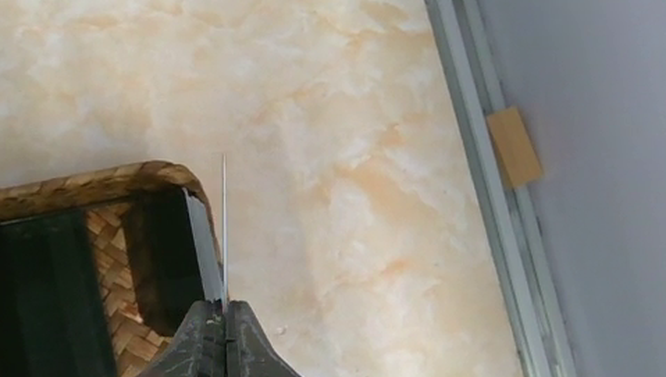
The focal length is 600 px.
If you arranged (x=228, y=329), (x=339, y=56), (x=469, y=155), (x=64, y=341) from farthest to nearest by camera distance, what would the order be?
(x=469, y=155) > (x=339, y=56) > (x=64, y=341) > (x=228, y=329)

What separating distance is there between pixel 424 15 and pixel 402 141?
0.252 ft

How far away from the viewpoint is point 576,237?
1.296 feet

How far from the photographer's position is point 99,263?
11.19 inches

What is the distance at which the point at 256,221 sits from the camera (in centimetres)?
31.8

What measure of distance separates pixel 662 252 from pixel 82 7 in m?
0.33

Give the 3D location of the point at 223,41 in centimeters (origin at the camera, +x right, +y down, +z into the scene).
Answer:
(-6.1, -8.0, 32.8)

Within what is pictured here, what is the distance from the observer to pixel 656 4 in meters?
0.30

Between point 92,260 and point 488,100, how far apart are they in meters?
0.28

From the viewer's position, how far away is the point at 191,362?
95mm

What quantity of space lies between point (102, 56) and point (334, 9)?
0.13 metres

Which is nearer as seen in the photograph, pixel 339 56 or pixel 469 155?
pixel 339 56

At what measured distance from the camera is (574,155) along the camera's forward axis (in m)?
0.38

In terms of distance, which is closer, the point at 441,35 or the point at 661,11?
the point at 661,11

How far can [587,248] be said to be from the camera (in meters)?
0.39

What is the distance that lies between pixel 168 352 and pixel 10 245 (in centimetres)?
21.5

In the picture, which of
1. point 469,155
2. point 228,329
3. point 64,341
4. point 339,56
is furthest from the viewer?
point 469,155

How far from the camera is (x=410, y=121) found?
356 millimetres

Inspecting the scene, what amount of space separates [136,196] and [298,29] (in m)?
0.13

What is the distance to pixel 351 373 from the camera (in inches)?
12.69

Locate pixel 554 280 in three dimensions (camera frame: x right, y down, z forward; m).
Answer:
(0.146, 0.062, 0.427)

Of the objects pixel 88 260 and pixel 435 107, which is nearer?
pixel 88 260

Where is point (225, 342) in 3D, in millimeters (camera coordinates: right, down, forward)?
(-20, 29, 109)
